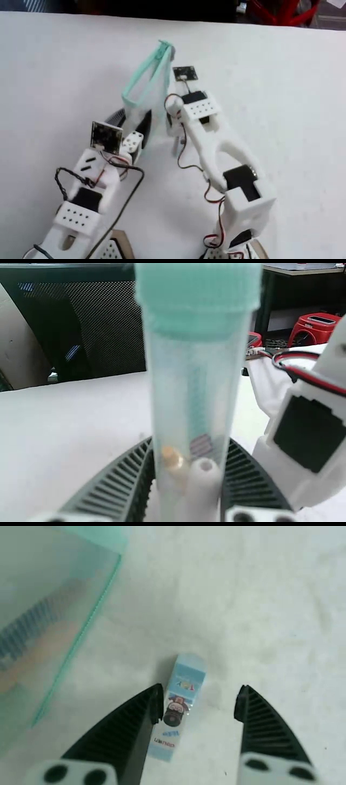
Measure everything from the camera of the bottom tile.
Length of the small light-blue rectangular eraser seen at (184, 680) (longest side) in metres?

About 0.066 metres.

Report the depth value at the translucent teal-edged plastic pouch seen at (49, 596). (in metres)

About 0.140 metres.

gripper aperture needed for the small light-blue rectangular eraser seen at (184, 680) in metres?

About 0.015 metres.

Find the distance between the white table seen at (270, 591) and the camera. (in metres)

About 0.135 metres.

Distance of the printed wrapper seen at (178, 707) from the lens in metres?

About 0.132 metres.

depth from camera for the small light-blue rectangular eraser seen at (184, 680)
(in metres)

About 0.134 metres.

